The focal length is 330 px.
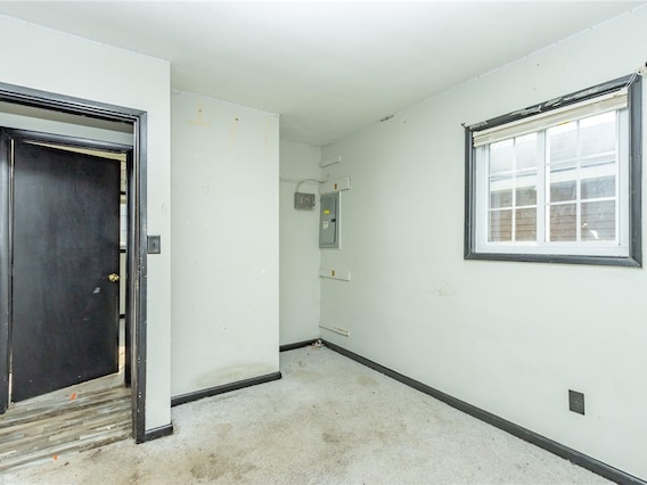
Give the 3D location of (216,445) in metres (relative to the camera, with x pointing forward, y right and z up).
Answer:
(2.12, -0.67, -1.28)

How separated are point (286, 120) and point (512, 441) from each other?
322cm

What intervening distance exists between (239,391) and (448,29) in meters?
3.08

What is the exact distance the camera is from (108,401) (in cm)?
275

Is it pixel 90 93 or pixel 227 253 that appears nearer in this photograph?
pixel 90 93

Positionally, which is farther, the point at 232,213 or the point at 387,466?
the point at 232,213

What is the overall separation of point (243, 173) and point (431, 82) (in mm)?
1737

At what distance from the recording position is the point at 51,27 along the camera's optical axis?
196 cm

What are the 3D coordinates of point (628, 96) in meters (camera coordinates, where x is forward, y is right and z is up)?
(1.69, 1.61, 0.77)

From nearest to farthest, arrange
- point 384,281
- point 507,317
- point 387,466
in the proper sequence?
point 387,466 → point 507,317 → point 384,281

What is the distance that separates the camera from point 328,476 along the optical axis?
1829 millimetres

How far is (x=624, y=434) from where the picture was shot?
171 centimetres

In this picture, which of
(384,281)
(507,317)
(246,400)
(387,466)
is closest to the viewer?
(387,466)

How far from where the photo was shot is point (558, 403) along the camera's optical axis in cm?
198

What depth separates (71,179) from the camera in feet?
9.85

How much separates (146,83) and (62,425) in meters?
2.42

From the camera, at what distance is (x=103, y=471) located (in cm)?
189

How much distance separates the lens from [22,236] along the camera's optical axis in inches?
107

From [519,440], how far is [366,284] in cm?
184

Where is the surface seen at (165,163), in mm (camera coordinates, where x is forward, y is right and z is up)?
(2275, -1054, 532)

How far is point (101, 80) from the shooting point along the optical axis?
82.7 inches

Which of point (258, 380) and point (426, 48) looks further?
point (258, 380)

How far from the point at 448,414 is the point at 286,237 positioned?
8.14ft
